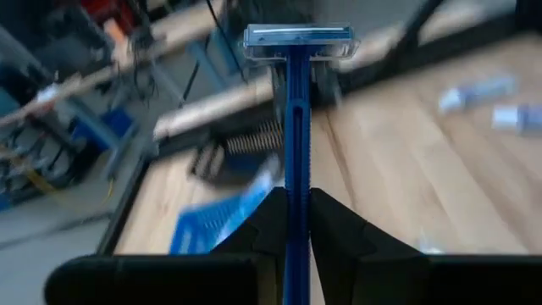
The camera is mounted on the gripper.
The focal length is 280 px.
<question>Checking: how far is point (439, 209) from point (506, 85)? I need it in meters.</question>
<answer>Approximately 0.217 m.</answer>
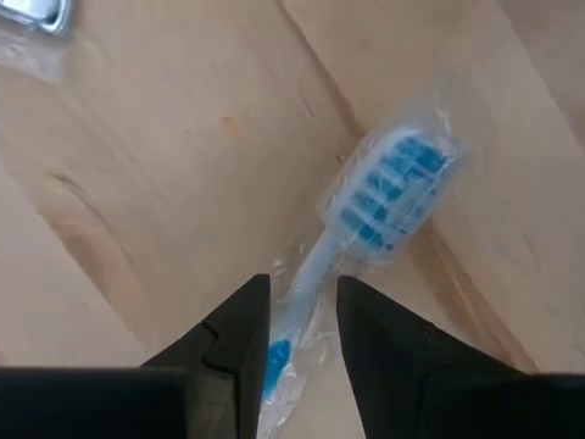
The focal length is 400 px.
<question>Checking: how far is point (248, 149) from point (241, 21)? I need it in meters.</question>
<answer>Approximately 0.034 m.</answer>
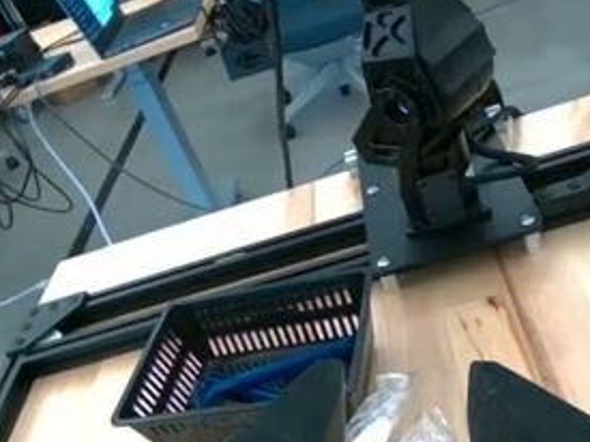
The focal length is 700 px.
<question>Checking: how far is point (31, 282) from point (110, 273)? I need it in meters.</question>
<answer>Approximately 2.207 m.</answer>
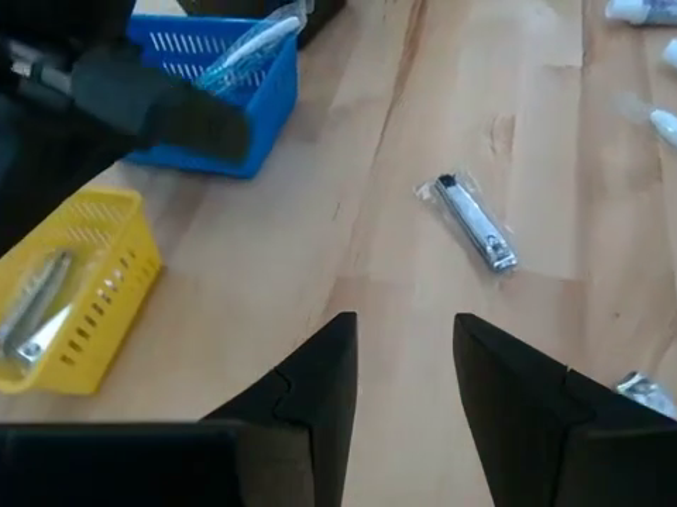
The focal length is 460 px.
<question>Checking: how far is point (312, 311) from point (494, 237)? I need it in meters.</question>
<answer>Approximately 0.113 m.</answer>
